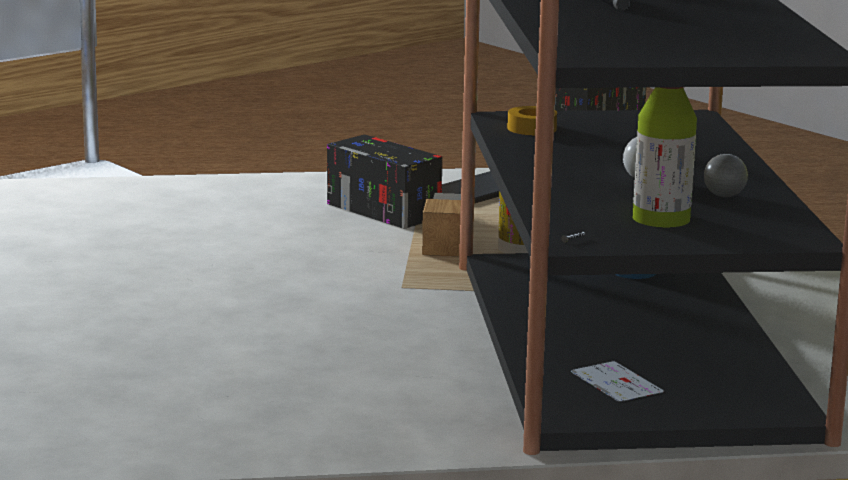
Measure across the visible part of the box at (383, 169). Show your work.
Real span ≈ 10.2 cm
Edges: (370, 217), (391, 142)
Span in pixels = √((391 − 370)² + (217 − 142)²) = 78 px
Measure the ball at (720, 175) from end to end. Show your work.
Real span ≈ 4.2 cm
Edges: (704, 175), (747, 175)
Span in pixels = 747 − 704 = 43 px
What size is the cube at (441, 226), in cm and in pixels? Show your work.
Real span ≈ 6.9 cm
Edges: (440, 255), (442, 199)
Span in pixels = √((442 − 440)² + (255 − 199)²) = 56 px
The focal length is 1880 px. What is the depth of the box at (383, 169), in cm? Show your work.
Depth = focal length × real span ÷ span in pixels = 1880 × 10.2 ÷ 78 = 245.8 cm
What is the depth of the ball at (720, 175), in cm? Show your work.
Depth = focal length × real span ÷ span in pixels = 1880 × 4.2 ÷ 43 = 183.6 cm
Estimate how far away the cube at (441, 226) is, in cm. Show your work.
Depth = focal length × real span ÷ span in pixels = 1880 × 6.9 ÷ 56 = 231.6 cm
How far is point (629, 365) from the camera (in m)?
1.90
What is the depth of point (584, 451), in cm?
174.6
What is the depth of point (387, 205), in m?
2.36
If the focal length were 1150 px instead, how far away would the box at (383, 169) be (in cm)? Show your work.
Depth = focal length × real span ÷ span in pixels = 1150 × 10.2 ÷ 78 = 150.4 cm
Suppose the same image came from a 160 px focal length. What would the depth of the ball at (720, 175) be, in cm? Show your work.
Depth = focal length × real span ÷ span in pixels = 160 × 4.2 ÷ 43 = 15.6 cm
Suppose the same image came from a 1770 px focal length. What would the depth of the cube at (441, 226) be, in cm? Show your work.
Depth = focal length × real span ÷ span in pixels = 1770 × 6.9 ÷ 56 = 218.1 cm
